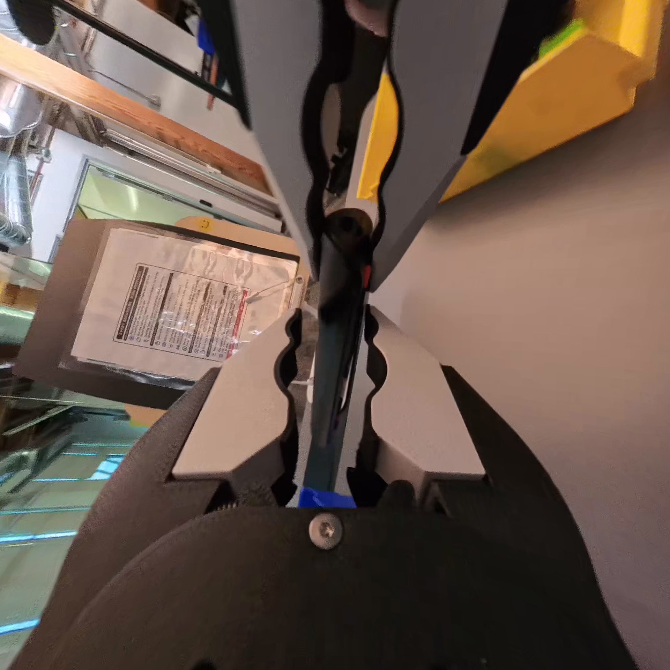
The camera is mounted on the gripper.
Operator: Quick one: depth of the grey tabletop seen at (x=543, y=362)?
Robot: Roughly 0.254 m from the viewpoint.
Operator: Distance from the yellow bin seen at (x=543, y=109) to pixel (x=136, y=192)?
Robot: Close to 4.700 m.
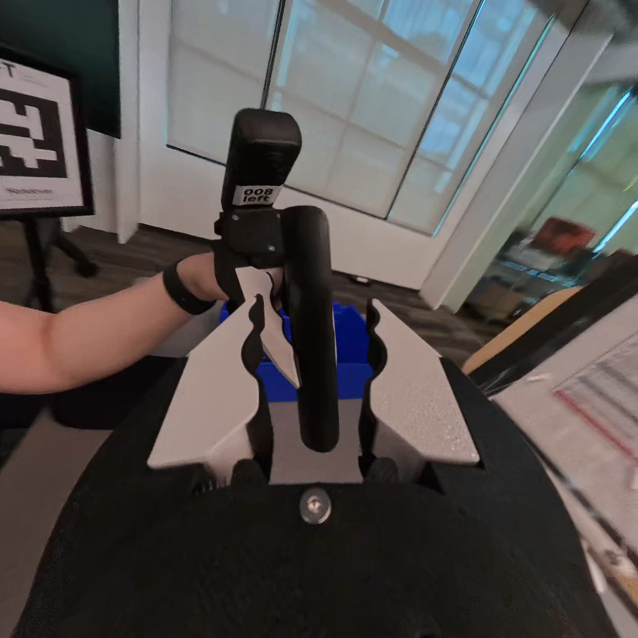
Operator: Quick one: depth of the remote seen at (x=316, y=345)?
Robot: Roughly 0.179 m from the viewpoint.
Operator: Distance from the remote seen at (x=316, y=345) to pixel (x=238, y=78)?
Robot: Close to 2.858 m.
